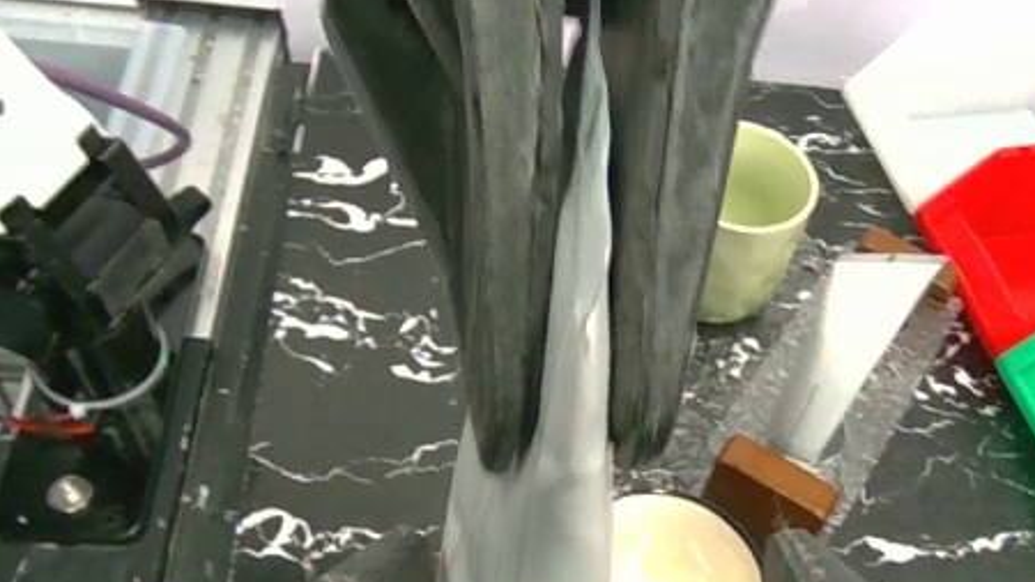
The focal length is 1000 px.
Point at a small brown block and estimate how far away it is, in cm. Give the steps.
Position in the image: (767, 491)
Edges: (713, 468), (818, 530)
Apparent span = √((818 − 713)² + (530 − 468)²) = 122 px
Physical span ≈ 5.7 cm
Depth = focal length × physical span ÷ apparent span = 1000 × 5.7 ÷ 122 = 46.7 cm
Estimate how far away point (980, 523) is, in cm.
56.6
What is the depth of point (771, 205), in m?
0.59
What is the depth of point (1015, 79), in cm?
73.5
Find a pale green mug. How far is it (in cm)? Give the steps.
Position in the image: (773, 180)
Edges: (743, 319), (783, 137)
Apparent span = √((783 − 743)² + (319 − 137)²) = 186 px
Physical span ≈ 10.7 cm
Depth = focal length × physical span ÷ apparent span = 1000 × 10.7 ÷ 186 = 57.5 cm
